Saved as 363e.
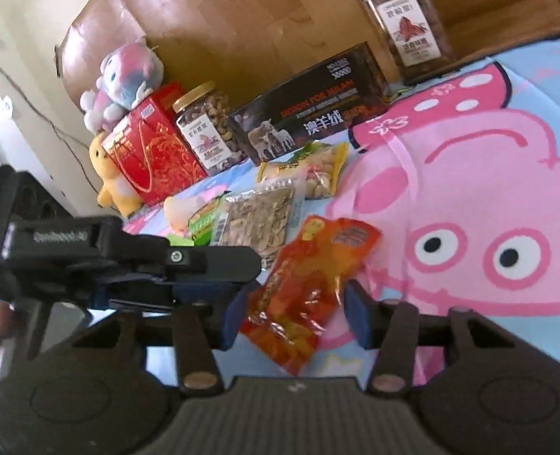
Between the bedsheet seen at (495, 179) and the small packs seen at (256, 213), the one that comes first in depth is the bedsheet.
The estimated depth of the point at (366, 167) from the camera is 24 centimeters.
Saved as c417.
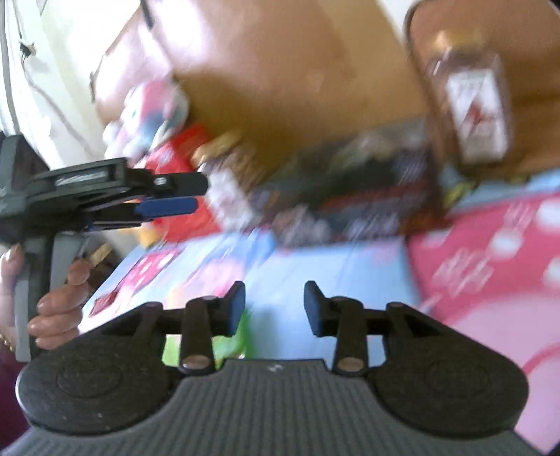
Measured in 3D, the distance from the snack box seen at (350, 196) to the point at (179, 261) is 32 centimeters.
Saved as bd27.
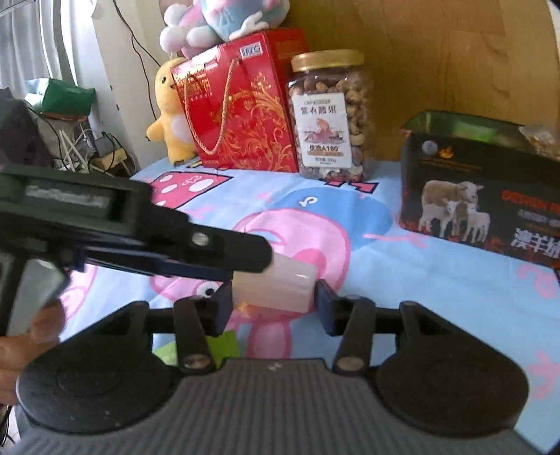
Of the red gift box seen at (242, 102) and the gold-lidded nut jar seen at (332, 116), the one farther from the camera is the red gift box.
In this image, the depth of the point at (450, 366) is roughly 5 centimeters.
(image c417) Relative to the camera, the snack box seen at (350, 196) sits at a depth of 22 centimeters.
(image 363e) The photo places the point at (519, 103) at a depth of 18 centimeters.
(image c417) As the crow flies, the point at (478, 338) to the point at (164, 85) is 56 centimeters.
